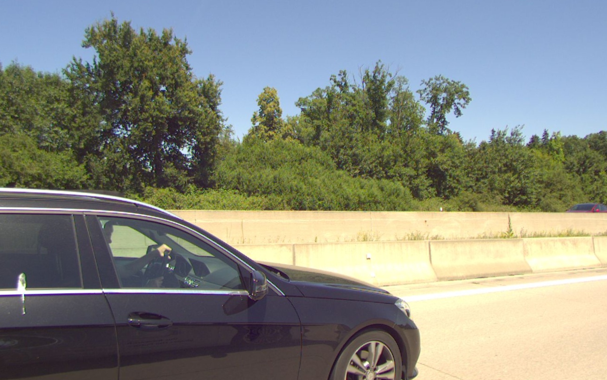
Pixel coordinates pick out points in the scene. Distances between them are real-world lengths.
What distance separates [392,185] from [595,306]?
36536 mm

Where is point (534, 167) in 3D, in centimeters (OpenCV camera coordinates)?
(2764, -250, 5770)

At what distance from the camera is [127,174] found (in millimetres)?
36133

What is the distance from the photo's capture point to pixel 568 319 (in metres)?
6.33

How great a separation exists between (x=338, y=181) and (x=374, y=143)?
1192 cm

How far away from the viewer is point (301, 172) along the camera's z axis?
4108cm

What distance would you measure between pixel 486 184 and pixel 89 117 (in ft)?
147

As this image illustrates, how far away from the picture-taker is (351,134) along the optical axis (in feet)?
154

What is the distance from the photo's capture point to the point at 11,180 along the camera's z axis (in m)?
30.9

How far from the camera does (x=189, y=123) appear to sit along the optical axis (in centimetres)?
4272

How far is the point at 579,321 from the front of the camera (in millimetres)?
6276

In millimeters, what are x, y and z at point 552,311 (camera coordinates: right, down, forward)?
(3532, 1669, 6831)

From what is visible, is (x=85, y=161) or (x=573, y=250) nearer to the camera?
(x=573, y=250)

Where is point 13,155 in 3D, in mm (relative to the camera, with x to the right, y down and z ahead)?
(-19869, -2310, 29577)

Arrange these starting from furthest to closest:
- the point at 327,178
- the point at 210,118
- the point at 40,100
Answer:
1. the point at 40,100
2. the point at 327,178
3. the point at 210,118

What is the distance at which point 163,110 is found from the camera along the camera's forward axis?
1412 inches

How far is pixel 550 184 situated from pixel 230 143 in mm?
42072

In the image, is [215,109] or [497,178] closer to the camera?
[215,109]

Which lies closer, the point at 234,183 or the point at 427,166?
the point at 234,183

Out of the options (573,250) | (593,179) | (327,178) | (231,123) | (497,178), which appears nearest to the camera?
(573,250)

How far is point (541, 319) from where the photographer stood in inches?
240

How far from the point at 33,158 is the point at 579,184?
67287 mm

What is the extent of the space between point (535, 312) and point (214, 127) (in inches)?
1586
